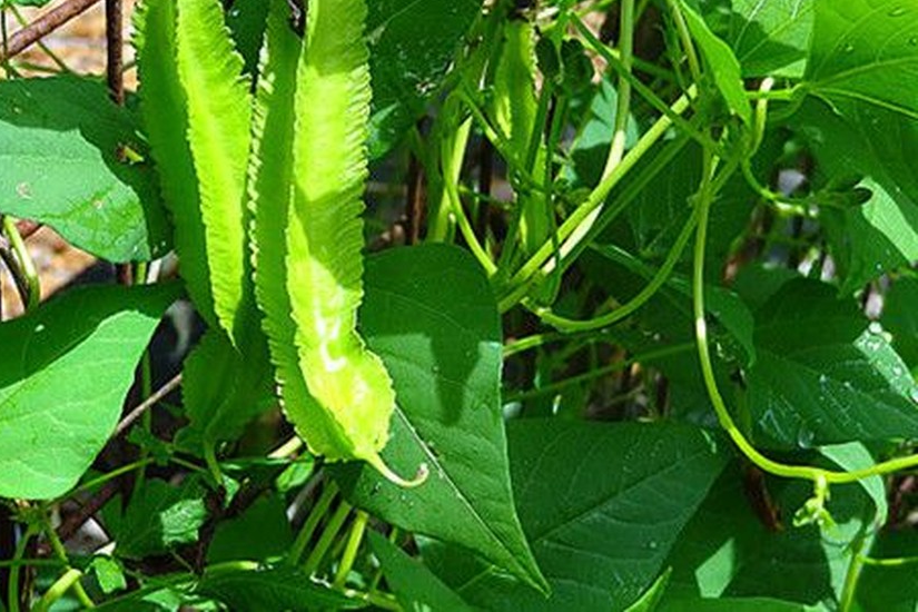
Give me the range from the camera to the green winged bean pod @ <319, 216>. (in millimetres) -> Looks like 716 millimetres.
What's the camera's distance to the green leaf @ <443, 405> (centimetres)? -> Looks like 73.9 centimetres.
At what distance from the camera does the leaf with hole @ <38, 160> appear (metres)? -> It's 0.730 metres away.
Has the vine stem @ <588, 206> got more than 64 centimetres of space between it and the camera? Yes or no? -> Yes
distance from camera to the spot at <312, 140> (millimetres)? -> About 712 millimetres.
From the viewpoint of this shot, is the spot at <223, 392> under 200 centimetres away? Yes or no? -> Yes
